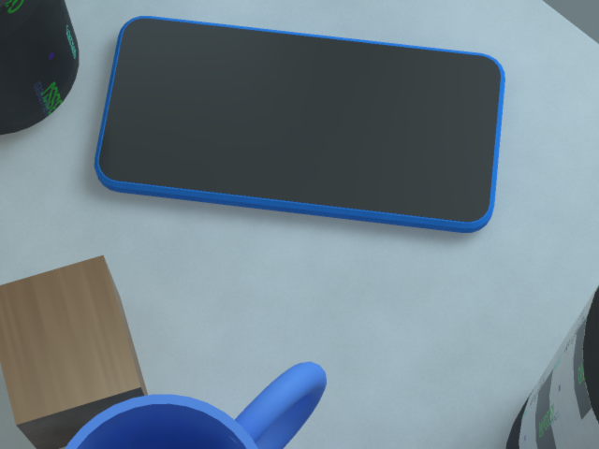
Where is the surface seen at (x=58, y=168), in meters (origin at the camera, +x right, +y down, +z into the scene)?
(-0.092, -0.021, 0.553)

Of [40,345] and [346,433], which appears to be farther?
[346,433]

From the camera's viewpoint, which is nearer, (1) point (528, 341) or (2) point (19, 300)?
(2) point (19, 300)

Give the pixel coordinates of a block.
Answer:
(65, 351)

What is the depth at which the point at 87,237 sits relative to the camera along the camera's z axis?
0.544 m

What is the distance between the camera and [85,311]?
0.483m

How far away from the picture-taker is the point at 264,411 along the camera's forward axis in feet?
1.457

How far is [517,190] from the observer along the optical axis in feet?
1.803

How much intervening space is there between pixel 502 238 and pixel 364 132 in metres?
0.066

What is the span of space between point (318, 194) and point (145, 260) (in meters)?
0.069

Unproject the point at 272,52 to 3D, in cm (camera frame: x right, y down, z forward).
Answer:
(-1.0, -6.7, 56.1)

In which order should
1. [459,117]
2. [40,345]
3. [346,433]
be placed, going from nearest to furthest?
1. [40,345]
2. [346,433]
3. [459,117]

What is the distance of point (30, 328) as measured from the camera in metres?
0.481

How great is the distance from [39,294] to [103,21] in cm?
13.8

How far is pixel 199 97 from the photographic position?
55.4 centimetres

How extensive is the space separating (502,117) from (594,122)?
0.123 ft

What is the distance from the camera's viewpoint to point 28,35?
0.499 meters

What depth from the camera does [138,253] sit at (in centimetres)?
54.1
